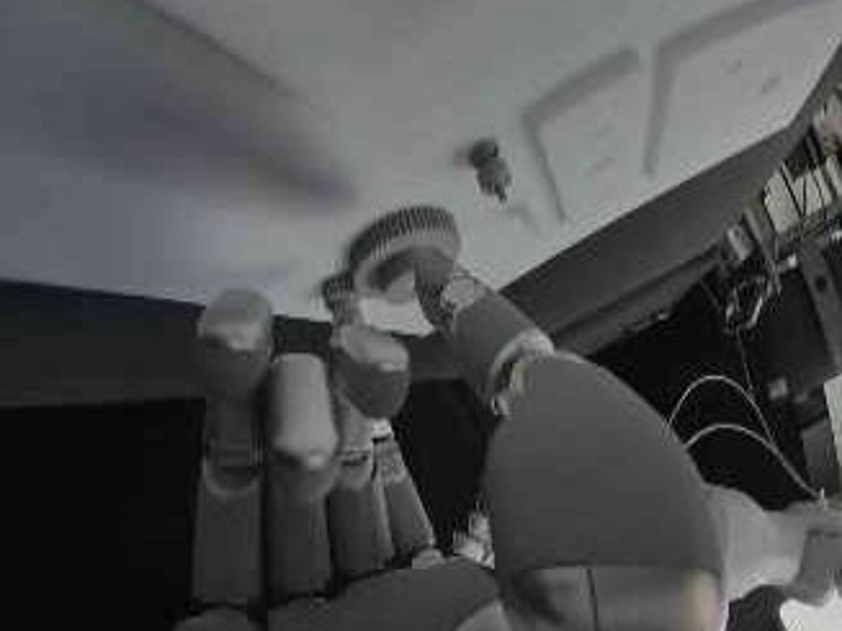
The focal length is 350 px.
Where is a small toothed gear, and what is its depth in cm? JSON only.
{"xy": [382, 258], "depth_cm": 16.3}
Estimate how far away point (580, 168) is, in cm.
16.1
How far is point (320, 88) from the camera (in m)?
0.082
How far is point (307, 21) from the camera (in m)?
0.063
